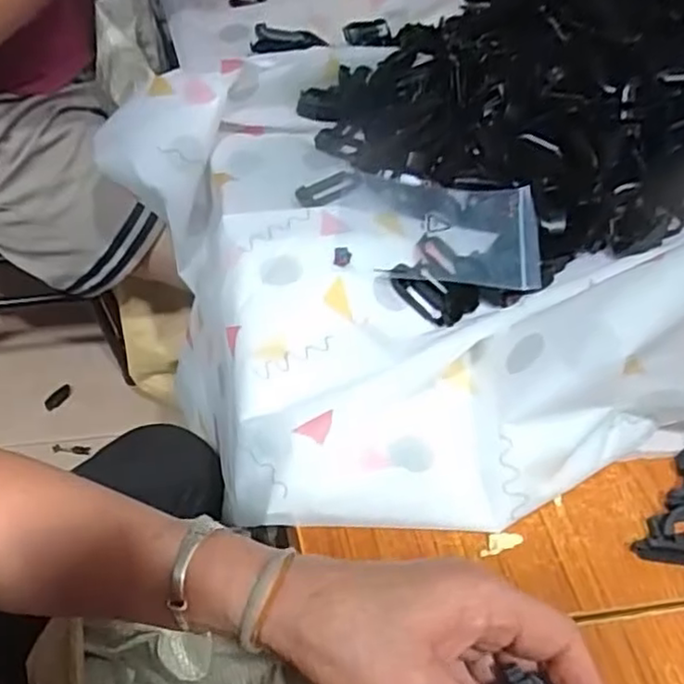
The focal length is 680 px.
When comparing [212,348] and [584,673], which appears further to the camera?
[212,348]

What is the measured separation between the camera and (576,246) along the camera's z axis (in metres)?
0.563

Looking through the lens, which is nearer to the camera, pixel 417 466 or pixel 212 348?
pixel 417 466

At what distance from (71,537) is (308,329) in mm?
258

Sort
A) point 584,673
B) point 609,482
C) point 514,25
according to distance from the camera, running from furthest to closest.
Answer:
point 514,25, point 609,482, point 584,673

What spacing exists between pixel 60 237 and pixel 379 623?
0.651 m

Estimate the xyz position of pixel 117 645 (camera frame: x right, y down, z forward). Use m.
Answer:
(-0.160, 0.217, 0.439)

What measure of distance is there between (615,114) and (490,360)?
25.3cm

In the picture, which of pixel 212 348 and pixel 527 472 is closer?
pixel 527 472

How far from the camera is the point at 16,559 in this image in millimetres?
283

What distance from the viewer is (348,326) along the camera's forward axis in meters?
0.516

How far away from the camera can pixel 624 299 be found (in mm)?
404

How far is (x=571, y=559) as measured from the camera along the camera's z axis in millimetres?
428

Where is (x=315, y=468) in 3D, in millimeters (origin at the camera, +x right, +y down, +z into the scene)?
(-18, 81, 417)

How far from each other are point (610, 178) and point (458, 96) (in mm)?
155

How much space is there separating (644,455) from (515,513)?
12.7 centimetres

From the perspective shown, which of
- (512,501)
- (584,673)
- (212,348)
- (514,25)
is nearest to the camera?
(584,673)

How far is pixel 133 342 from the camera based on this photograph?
0.971 metres

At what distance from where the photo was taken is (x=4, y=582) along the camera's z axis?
0.287 meters

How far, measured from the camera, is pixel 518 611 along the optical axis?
266 millimetres

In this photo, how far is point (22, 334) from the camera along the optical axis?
3.761ft

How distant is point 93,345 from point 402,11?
71.4 centimetres

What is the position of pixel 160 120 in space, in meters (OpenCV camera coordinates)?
(-0.160, -0.186, 0.599)
